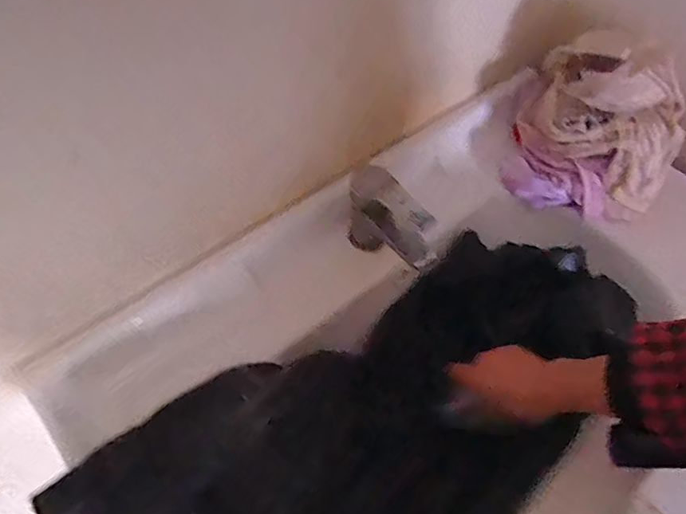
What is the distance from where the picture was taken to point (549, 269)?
595 mm

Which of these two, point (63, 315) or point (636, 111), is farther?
point (636, 111)

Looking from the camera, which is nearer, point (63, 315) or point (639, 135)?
point (63, 315)

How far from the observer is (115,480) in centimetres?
39.9

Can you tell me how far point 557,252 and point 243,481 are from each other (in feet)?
1.53

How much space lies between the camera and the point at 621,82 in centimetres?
56.1

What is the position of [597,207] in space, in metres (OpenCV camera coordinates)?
(0.338, -0.066, 0.624)

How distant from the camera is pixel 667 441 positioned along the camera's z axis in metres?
0.35

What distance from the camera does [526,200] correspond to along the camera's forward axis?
0.66m

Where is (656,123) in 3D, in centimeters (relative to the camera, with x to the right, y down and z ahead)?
(40.2, -17.1, 59.5)

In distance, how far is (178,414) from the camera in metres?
0.45

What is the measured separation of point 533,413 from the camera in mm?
470

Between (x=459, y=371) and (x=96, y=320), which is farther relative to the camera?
(x=459, y=371)

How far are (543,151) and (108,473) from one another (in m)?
0.61

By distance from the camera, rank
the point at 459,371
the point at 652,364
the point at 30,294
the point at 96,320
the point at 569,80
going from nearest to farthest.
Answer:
the point at 652,364 → the point at 30,294 → the point at 96,320 → the point at 459,371 → the point at 569,80

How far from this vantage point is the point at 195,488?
42.1 cm

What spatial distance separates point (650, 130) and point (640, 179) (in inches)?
2.50

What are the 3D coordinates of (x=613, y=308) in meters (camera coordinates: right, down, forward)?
(0.326, 0.062, 0.562)

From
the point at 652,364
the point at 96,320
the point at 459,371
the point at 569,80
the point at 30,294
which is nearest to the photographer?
the point at 652,364

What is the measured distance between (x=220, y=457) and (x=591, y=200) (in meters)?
0.54

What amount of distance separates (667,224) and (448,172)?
293mm

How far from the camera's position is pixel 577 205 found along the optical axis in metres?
0.63

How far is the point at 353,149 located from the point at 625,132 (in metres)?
0.35
